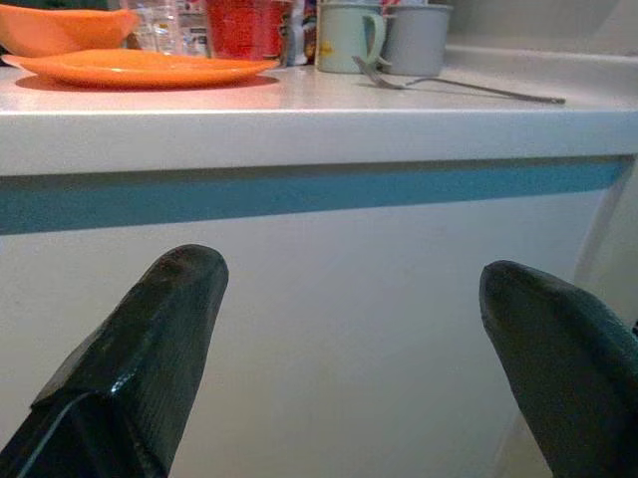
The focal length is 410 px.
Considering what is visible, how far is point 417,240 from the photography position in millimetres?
342

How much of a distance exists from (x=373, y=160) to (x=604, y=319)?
22.3cm

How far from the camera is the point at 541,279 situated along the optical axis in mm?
81

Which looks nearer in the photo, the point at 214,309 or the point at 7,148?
the point at 214,309

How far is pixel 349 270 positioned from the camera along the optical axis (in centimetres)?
34.2

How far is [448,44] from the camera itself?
0.612 meters

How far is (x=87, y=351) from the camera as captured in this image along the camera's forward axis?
61 mm

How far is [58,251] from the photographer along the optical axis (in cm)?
27.9

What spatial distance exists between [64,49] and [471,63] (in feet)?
1.656

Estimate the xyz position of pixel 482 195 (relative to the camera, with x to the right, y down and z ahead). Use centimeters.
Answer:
(13.5, -3.5, 33.4)

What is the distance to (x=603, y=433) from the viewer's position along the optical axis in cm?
6.1

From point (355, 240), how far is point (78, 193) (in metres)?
0.200

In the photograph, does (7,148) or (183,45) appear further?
(183,45)

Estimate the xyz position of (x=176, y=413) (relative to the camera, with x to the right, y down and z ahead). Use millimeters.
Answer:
(-26, 32, 73)

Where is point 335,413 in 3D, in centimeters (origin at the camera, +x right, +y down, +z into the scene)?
(1.6, 18.9, 43.0)

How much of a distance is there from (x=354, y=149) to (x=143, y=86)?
0.176m

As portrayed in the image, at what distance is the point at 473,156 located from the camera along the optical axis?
0.296 m

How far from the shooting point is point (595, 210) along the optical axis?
0.368 metres

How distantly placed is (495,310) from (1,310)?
1.112 ft

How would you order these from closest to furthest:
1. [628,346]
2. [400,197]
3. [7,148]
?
[628,346]
[7,148]
[400,197]

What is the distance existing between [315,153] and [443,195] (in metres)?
0.120

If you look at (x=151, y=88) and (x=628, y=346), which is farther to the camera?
(x=151, y=88)

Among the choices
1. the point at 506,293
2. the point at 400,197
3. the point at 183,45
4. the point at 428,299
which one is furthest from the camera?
the point at 183,45
